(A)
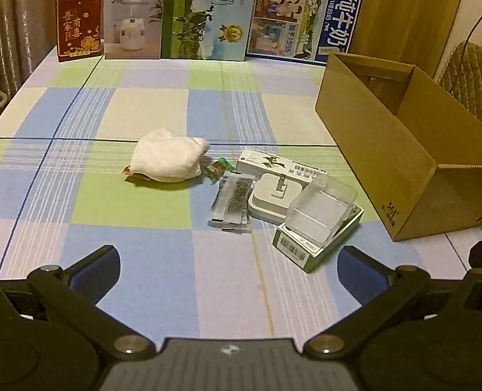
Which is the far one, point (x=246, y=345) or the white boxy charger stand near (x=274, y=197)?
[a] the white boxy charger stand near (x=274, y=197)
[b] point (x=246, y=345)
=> [a]
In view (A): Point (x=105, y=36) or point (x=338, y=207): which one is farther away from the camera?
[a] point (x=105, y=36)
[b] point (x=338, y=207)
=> [a]
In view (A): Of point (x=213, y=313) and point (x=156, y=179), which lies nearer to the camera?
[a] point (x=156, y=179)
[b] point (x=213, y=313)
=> [b]
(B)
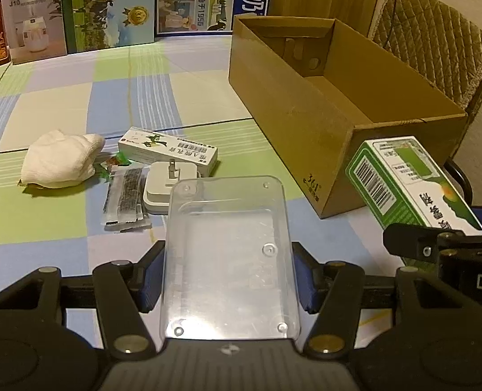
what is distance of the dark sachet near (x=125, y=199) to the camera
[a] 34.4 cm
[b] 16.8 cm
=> [a]
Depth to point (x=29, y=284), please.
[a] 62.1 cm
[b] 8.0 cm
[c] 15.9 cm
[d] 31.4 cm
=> [b]
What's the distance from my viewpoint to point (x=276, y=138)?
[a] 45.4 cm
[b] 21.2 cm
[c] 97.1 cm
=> [a]
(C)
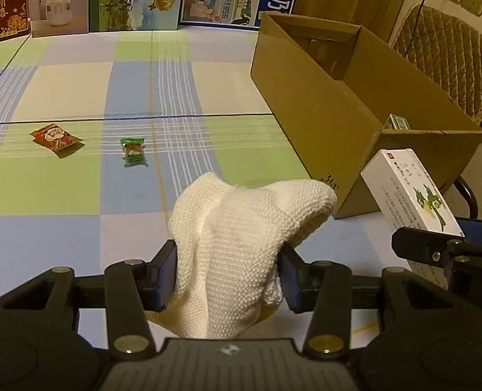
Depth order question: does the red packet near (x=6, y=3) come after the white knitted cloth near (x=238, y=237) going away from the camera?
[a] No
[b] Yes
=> [b]
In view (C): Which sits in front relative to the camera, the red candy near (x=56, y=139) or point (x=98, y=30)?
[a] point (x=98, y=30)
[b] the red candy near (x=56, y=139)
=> [b]
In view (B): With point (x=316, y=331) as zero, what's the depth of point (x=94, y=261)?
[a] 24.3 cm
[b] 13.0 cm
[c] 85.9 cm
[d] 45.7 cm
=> [a]
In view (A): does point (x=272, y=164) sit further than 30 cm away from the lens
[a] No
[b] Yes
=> [b]
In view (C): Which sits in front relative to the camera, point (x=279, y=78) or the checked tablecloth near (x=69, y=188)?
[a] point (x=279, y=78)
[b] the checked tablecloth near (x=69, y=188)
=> [b]
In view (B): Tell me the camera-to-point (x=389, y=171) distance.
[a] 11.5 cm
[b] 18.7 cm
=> [b]
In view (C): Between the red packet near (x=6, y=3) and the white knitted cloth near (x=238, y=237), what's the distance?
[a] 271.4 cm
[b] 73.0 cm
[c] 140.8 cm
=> [b]
